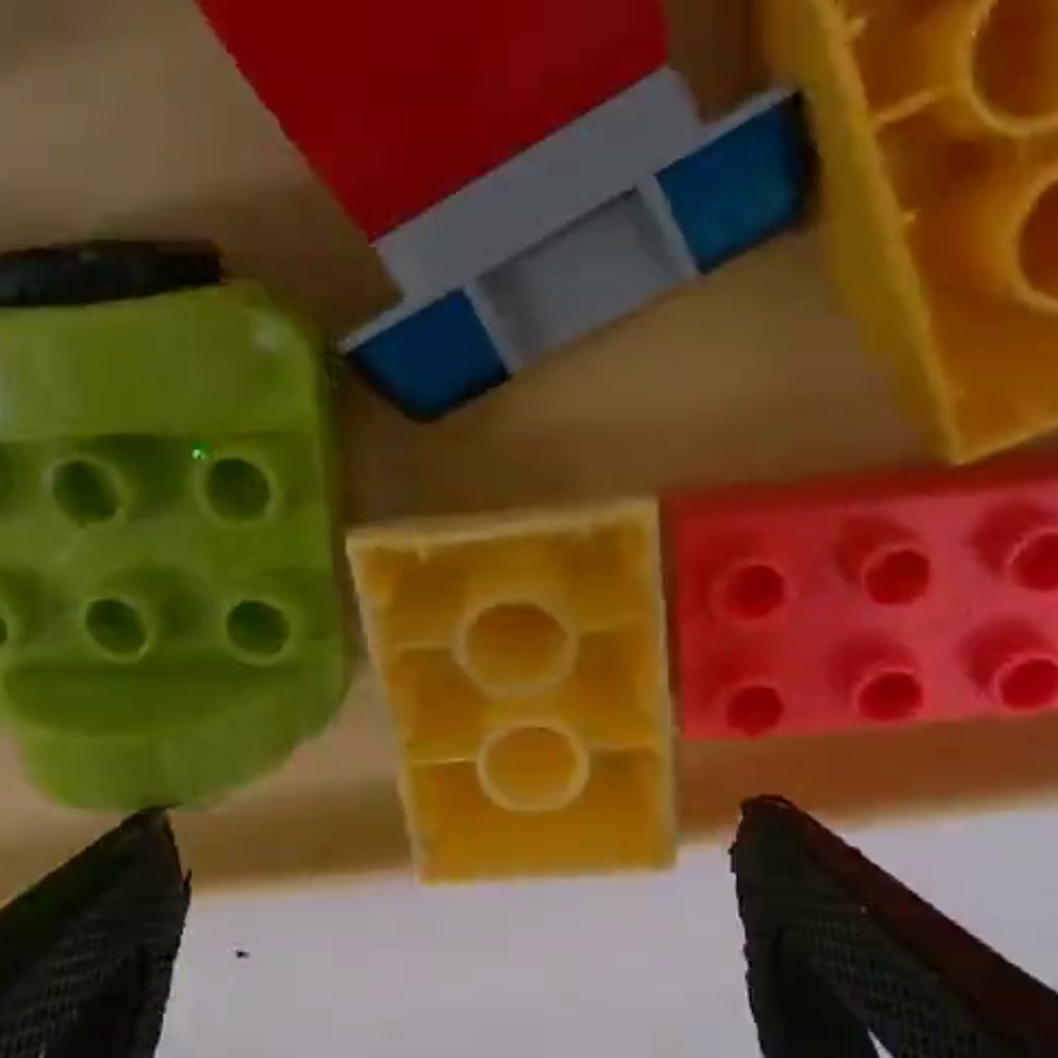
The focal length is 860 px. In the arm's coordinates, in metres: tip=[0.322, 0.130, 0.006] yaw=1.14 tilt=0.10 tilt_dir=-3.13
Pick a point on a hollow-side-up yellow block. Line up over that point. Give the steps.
Hollow-side-up yellow block: pixel (530, 706)
Going straight down, the gripper lands at: (465, 789)
Error right in the image ≈ 0.008 m
Error up in the image ≈ 0.014 m
Image right, in the arm's axes = (cos(yaw), sin(yaw)) = (cos(1.14), sin(1.14)) = (0.418, 0.909)
Image up, in the arm's axes = (-sin(yaw), cos(yaw)) = (-0.909, 0.418)
Move = error right × image right + error up × image up = 0.008 × (0.418, 0.909) + 0.014 × (-0.909, 0.418) = (-0.009, 0.013) m
Goal = tip + move = (0.322, 0.130) + (-0.009, 0.013) = (0.313, 0.143) m
Length of the move = √((-0.009)² + 0.013²) = 0.016 m
Lined up before the move (within 0.02 m)? 0.016 < 0.02, so yes
